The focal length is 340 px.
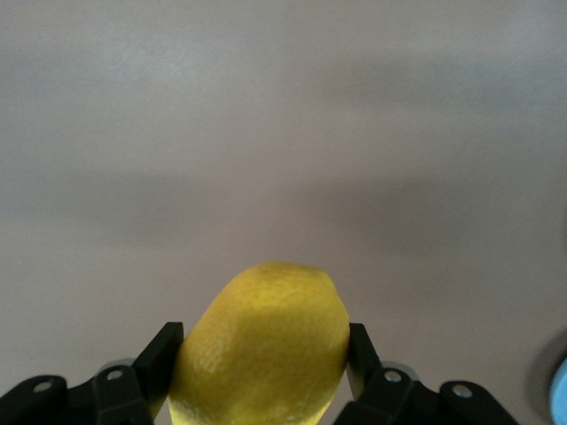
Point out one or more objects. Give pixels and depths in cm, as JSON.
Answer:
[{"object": "lemon", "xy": [261, 350], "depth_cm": 11.6}]

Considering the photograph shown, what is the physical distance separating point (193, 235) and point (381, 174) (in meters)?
0.190

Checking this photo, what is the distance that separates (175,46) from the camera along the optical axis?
278 millimetres

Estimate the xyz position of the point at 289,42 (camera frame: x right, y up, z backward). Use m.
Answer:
(0.002, 0.140, -0.275)

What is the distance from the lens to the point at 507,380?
40.3 cm

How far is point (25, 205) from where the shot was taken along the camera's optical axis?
0.334 m

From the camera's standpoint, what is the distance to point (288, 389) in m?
0.115

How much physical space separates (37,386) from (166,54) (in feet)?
0.848

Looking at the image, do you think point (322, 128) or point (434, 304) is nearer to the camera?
point (322, 128)

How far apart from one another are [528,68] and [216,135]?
265mm

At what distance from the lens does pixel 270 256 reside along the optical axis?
348 millimetres

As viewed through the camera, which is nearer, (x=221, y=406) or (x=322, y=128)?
(x=221, y=406)

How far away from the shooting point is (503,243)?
0.337 metres

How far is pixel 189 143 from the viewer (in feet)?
1.009

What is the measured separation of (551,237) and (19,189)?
0.520m

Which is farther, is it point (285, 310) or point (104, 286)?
point (104, 286)

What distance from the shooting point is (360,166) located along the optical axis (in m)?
0.312

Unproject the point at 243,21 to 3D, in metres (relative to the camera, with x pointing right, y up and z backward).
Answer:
(-0.034, 0.154, -0.270)
